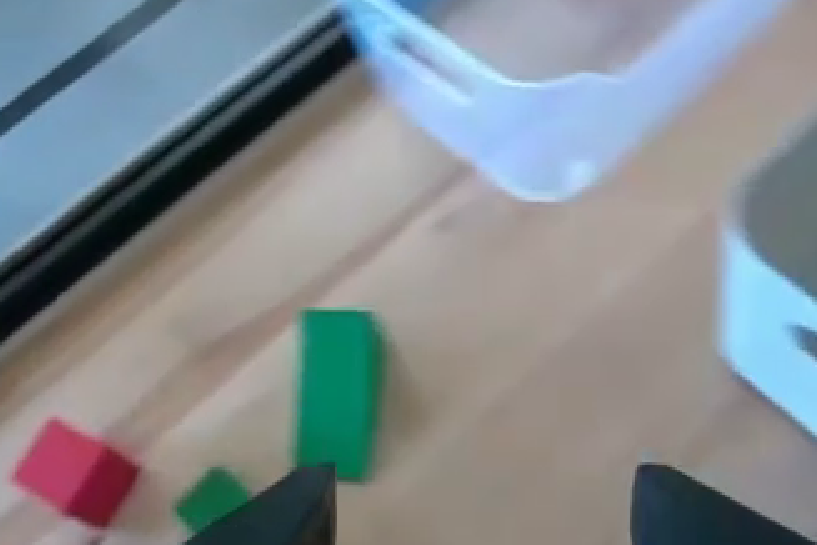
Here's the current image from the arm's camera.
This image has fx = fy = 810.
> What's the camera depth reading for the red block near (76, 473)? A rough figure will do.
Approximately 30cm
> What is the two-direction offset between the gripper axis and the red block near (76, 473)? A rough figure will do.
Left: 14cm, then down: 9cm
